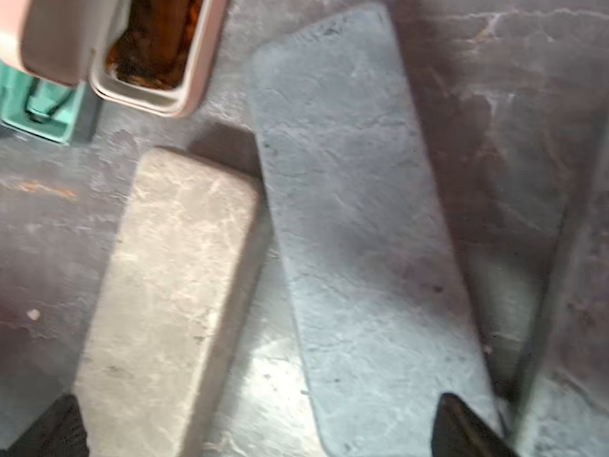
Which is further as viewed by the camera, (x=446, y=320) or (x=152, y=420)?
(x=152, y=420)

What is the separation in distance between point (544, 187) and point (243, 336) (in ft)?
0.489

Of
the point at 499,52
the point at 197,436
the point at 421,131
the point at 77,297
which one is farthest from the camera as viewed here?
the point at 77,297

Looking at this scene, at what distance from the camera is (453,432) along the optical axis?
0.310 ft

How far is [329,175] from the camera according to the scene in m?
0.174

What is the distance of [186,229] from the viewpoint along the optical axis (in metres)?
0.194

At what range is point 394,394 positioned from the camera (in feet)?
0.557

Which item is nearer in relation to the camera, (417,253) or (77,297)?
(417,253)

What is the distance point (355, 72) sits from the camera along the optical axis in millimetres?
168

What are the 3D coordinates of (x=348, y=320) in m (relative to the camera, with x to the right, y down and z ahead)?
(0.016, 0.032, 0.174)

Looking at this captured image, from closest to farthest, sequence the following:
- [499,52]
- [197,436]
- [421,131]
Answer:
[421,131] < [499,52] < [197,436]

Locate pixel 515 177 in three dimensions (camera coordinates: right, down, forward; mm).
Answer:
(84, -21, 185)

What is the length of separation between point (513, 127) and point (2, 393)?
12.76 inches

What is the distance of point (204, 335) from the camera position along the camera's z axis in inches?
7.56

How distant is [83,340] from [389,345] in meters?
0.183

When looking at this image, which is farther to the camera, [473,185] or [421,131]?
[473,185]

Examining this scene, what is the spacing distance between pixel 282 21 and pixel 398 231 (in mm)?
118

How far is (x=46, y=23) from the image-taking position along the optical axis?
6.83 inches

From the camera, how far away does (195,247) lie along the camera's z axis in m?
0.192

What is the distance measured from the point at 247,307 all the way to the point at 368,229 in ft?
0.272

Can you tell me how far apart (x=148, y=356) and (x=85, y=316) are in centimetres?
7.7

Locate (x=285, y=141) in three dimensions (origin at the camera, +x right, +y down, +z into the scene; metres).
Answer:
(-0.008, -0.035, 0.179)

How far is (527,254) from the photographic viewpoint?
0.611 ft
